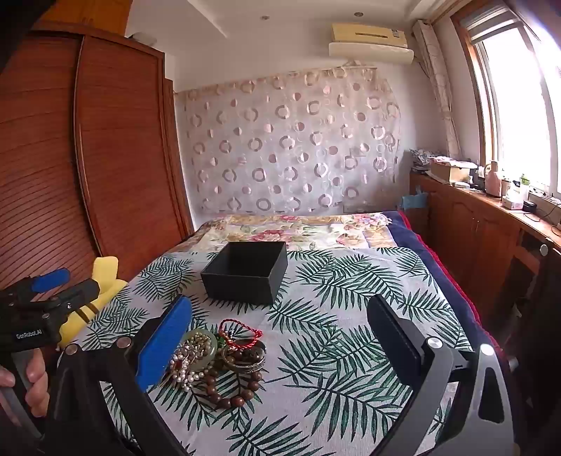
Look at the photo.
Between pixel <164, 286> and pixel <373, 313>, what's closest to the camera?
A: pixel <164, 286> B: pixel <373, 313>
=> B
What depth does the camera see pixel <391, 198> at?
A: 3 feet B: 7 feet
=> B
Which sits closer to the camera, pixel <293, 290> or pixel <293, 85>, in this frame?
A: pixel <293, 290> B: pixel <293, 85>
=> A
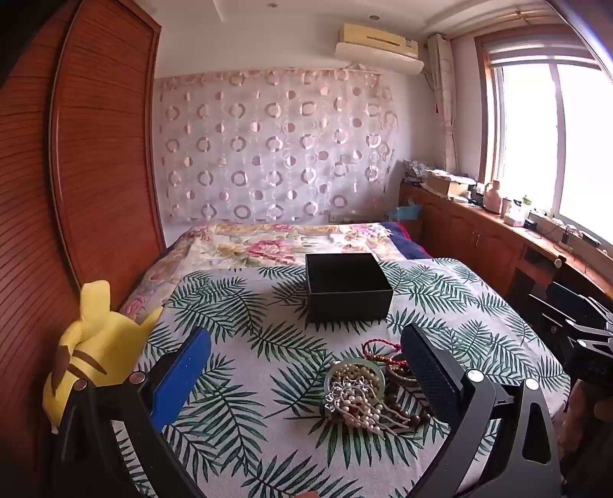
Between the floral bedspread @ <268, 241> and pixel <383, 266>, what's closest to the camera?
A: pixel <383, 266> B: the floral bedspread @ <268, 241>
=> A
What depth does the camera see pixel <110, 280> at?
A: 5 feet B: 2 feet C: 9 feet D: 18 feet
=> B
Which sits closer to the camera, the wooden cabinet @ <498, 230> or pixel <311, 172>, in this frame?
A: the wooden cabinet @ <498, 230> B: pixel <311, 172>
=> A
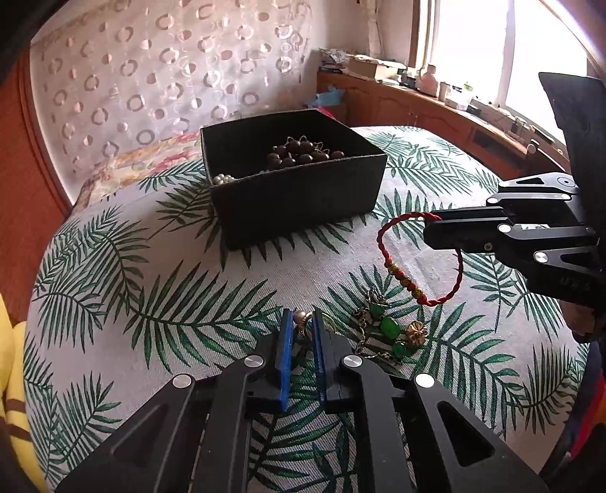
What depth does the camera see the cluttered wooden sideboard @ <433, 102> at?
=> 3 feet
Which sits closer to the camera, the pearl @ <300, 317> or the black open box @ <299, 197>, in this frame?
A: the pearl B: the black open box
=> A
